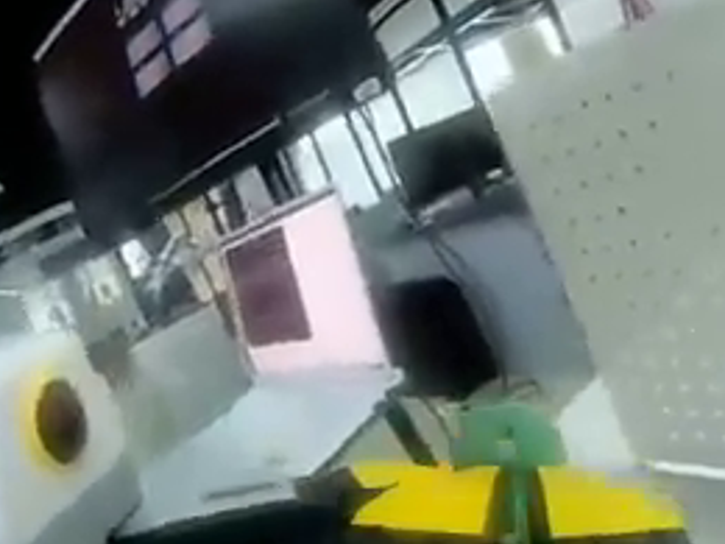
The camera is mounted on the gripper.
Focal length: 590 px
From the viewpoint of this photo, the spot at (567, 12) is 12 feet away.
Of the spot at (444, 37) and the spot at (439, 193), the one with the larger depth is the spot at (444, 37).
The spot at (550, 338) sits 9 feet from the camera.
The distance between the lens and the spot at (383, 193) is 19 feet.
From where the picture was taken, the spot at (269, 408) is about 3 feet away.
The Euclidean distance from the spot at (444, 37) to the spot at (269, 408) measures 15 feet.
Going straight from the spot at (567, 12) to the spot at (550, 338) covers 8 feet.
